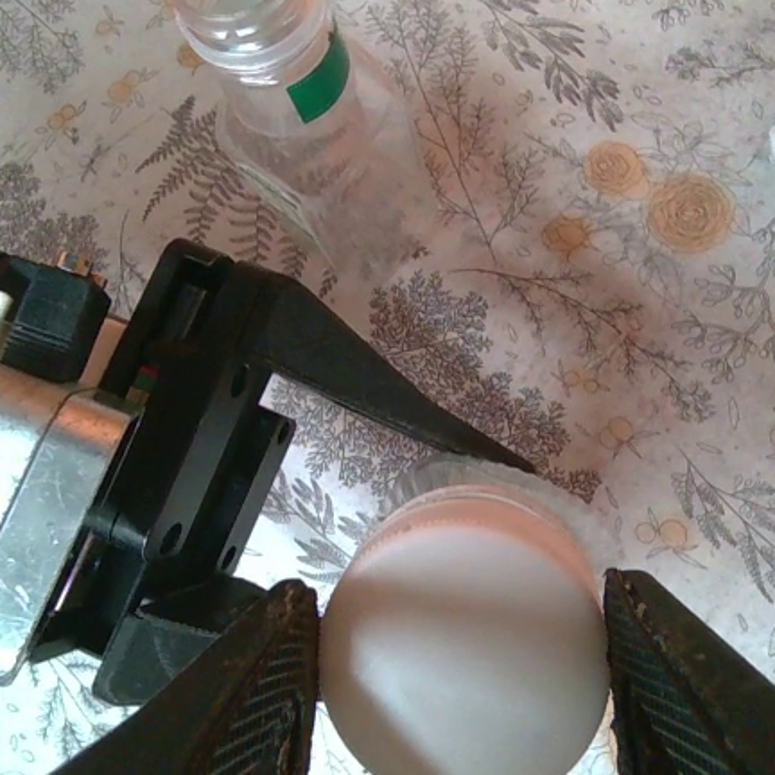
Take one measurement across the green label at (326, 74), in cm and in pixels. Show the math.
Actual span ≈ 2.5 cm
Endpoints: (298, 112), (347, 48)
Span in pixels = sqrt((347 - 298)^2 + (112 - 48)^2) = 81 px
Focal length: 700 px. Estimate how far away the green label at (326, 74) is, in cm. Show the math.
Distance = focal length * actual span / span in pixels = 700 * 2.5 / 81 = 21.6 cm
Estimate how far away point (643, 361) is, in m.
0.303
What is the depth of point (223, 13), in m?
0.182
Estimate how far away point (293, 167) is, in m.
0.231
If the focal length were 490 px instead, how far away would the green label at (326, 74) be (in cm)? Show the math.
Distance = focal length * actual span / span in pixels = 490 * 2.5 / 81 = 15.1 cm
